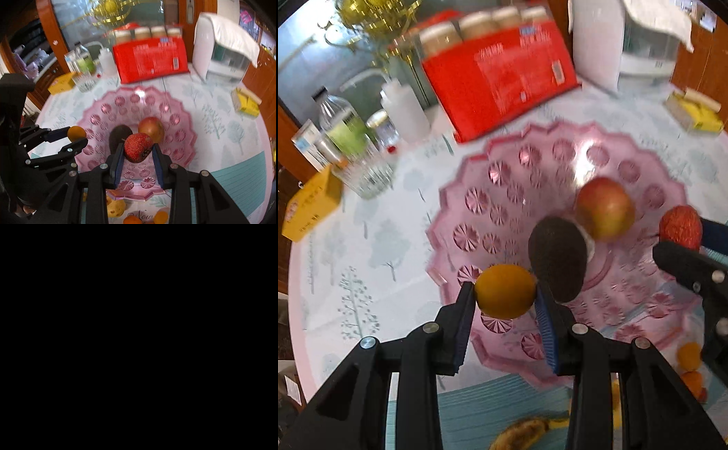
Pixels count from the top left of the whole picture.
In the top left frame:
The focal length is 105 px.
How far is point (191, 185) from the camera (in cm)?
6.2
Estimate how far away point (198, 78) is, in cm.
38.2
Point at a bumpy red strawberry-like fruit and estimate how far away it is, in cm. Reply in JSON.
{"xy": [138, 149], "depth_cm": 10.1}
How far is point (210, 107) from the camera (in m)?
0.297
